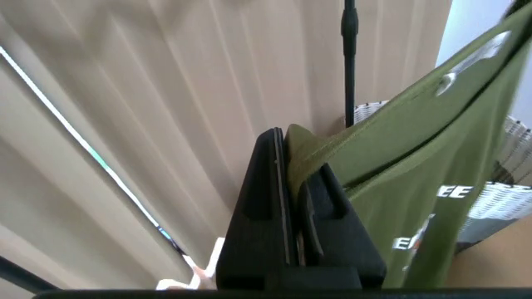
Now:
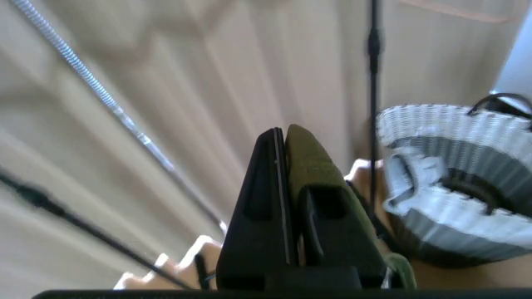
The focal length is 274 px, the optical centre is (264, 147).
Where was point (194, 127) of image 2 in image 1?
[154, 139]
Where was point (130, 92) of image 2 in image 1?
[76, 91]
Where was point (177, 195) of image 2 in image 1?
[134, 226]
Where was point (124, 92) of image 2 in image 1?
[68, 89]
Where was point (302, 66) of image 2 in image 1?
[267, 69]
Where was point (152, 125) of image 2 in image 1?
[103, 134]
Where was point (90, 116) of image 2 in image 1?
[18, 123]
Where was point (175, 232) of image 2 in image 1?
[130, 277]
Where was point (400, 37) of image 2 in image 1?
hidden
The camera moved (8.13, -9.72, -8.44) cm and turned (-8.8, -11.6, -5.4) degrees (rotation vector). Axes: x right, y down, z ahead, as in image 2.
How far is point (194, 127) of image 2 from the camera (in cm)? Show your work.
Same point in image 1: (154, 139)
Lens distortion: small
Without the rotation = (154, 139) rotated by (8.8, 11.6, 5.4) degrees = (216, 91)
Parallax in y = 91 − 127 = -36 px
Pixels from centre = 91 − 147 = -56 px
Depth = (focal length × move down − pixels from centre × move ahead) ÷ parallax = (274 × (-9.72) − (-56) × (-8.44)) ÷ (-36) = (-2663.28 − 472.64) ÷ (-36) = -3135.92 ÷ (-36) = 87.1 cm
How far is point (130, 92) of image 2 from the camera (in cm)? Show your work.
Same point in image 1: (76, 91)
Lens distortion: small
Without the rotation = (76, 91) rotated by (8.8, 11.6, 5.4) degrees = (149, 40)
Parallax in y = 40 − 92 = -52 px
Pixels from centre = 40 − 147 = -107 px
Depth = (focal length × move down − pixels from centre × move ahead) ÷ parallax = (274 × (-9.72) − (-107) × (-8.44)) ÷ (-52) = (-2663.28 − 903.08) ÷ (-52) = -3566.36 ÷ (-52) = 68.6 cm
